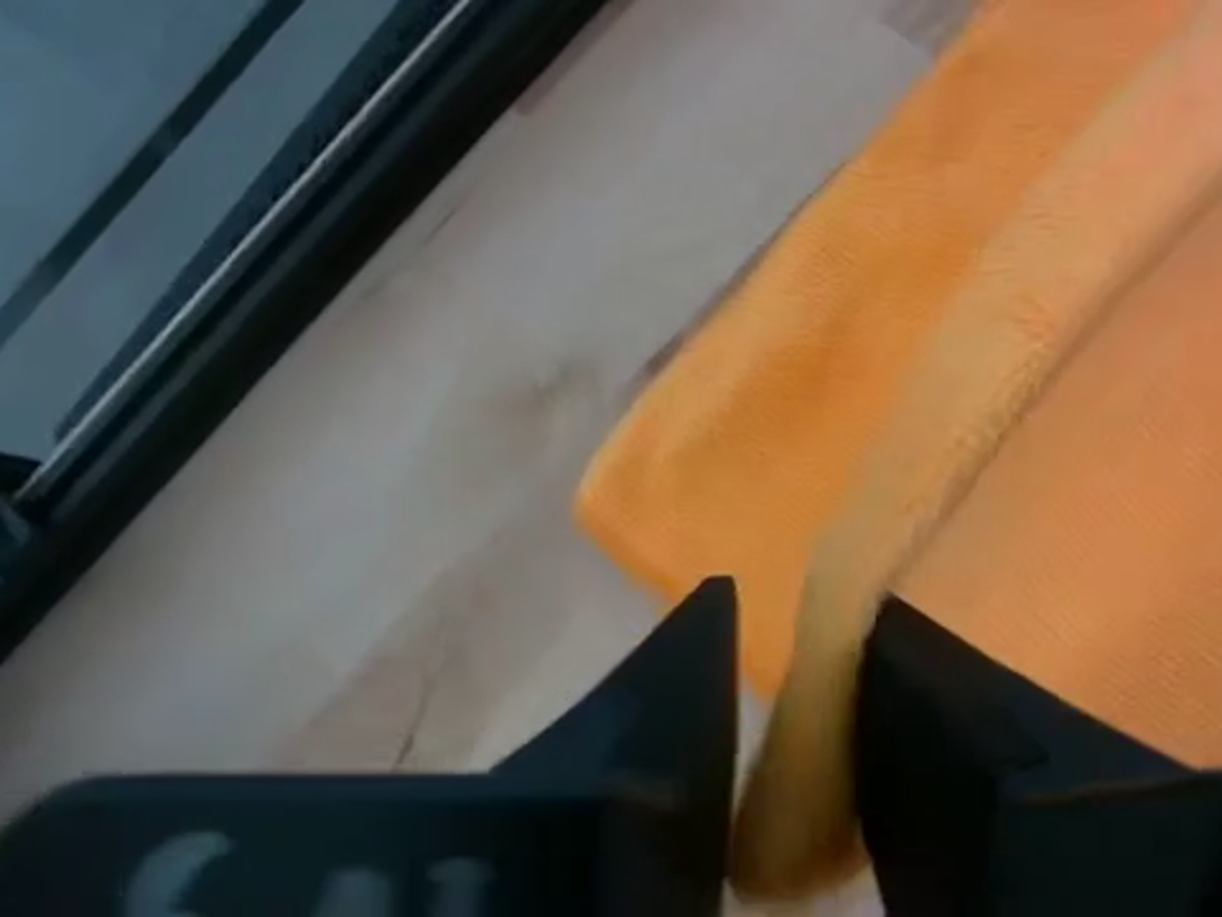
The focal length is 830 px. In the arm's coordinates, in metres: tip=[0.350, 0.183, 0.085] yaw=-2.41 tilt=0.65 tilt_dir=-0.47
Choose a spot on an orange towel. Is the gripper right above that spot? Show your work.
Orange towel: at (826, 668)
Where the gripper would land: (849, 641)
Error right in the image ≈ 0.009 m (measured in the arm's xy plane; from this camera angle, the point appears left of the landing spot)
Error up in the image ≈ -0.008 m
Image right, in the arm's axes = (cos(yaw), sin(yaw)) = (cos(-2.41), sin(-2.41)) = (-0.744, -0.668)
Image up, in the arm's axes = (-sin(yaw), cos(yaw)) = (0.668, -0.744)
Move = error right × image right + error up × image up = 0.009 × (-0.744, -0.668) + (-0.008) × (0.668, -0.744) = (-0.012, 0.000) m
Goal = tip + move = (0.350, 0.183) + (-0.012, 0.000) = (0.338, 0.183) m
Length of the move = √((-0.012)² + 0.000²) = 0.012 m
Lined up (within 0.02 m)? 0.012 < 0.02, so yes
